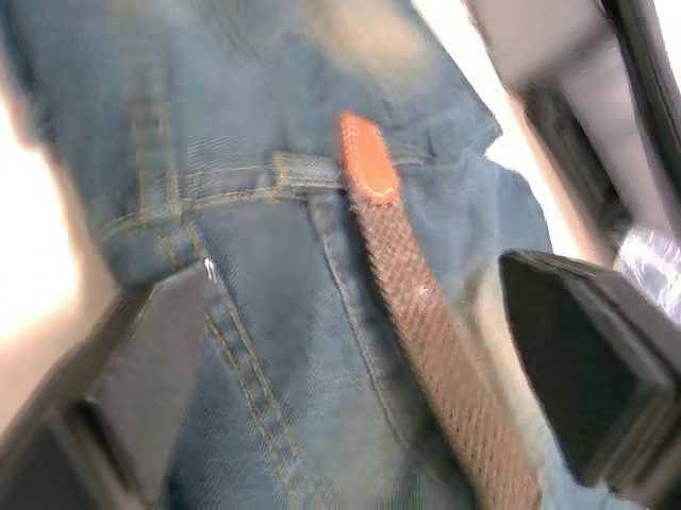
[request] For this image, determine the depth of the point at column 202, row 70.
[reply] 14.5cm
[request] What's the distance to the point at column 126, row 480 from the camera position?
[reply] 6.3cm
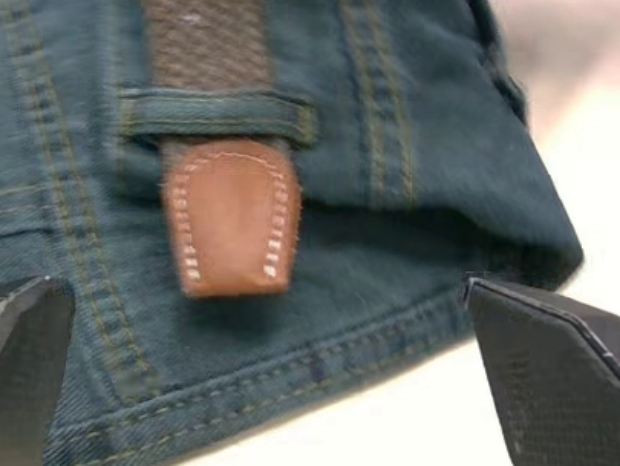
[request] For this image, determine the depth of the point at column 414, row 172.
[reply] 17.3cm
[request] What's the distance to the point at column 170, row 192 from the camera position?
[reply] 15.1cm
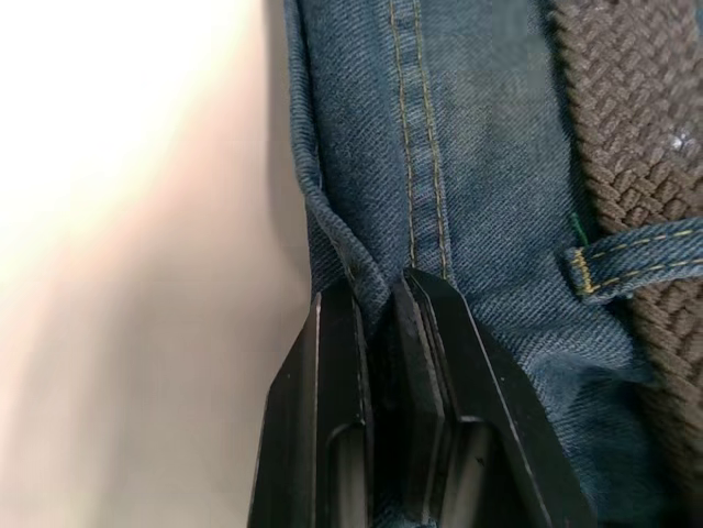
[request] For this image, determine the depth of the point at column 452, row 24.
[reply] 11.2cm
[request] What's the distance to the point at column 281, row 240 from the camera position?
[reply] 11.4cm
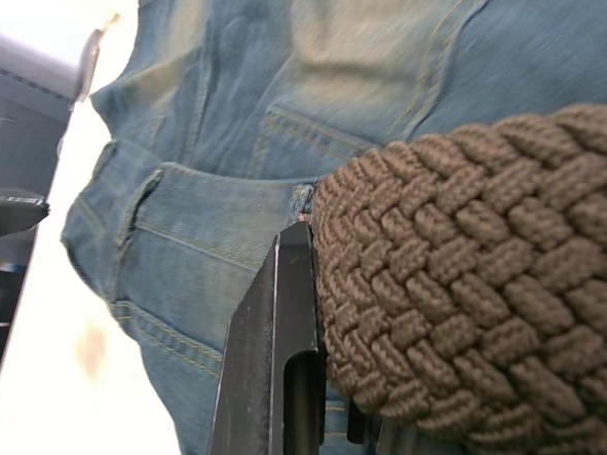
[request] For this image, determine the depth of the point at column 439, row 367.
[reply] 5.6cm
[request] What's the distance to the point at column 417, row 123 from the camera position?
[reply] 14.4cm
